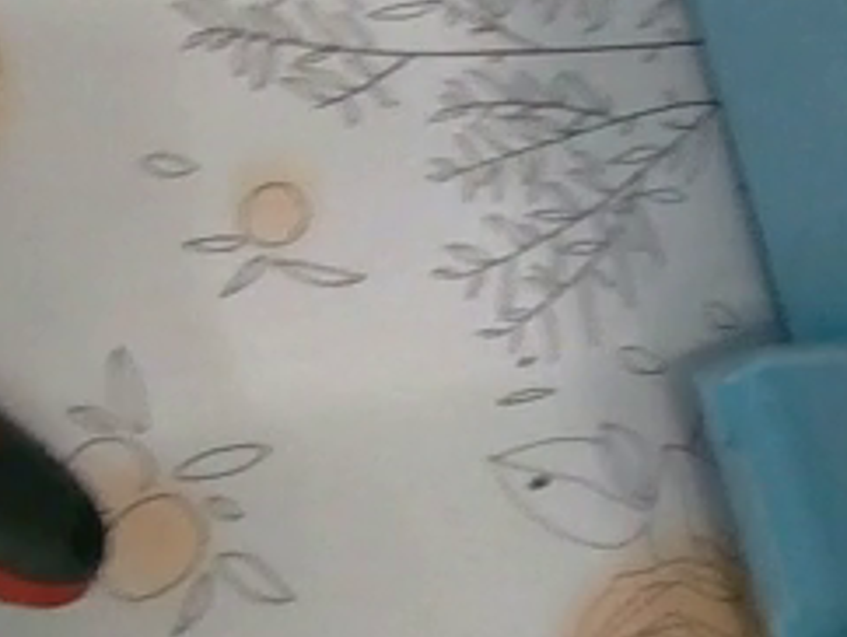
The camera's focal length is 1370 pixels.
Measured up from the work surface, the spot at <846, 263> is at 2.7 cm.
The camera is 16.8 cm above the work surface.
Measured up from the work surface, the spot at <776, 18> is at 2.3 cm.
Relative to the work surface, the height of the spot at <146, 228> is 0.0 cm.
